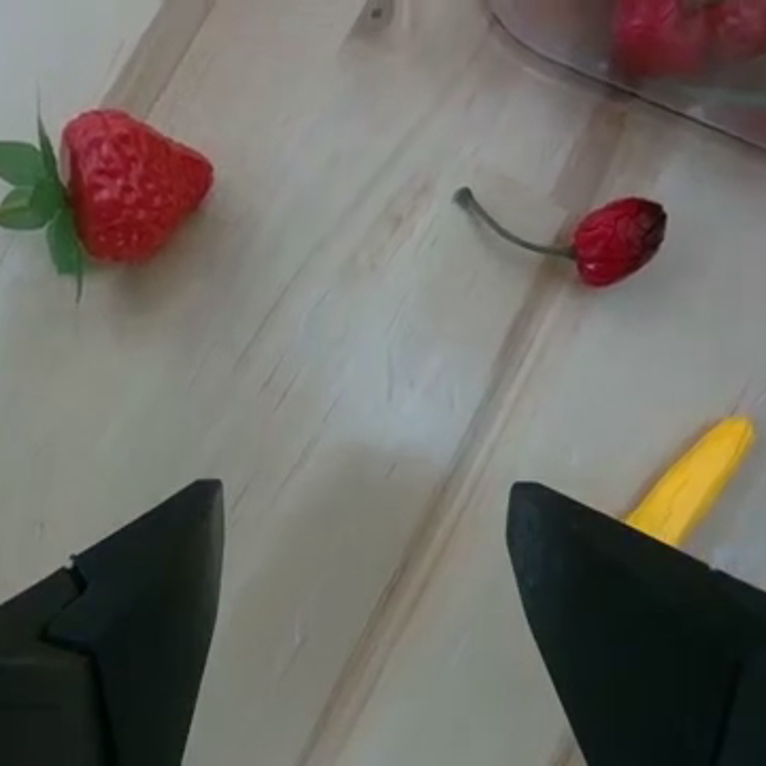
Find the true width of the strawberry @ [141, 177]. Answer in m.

0.028 m

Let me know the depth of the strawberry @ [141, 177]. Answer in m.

0.143 m

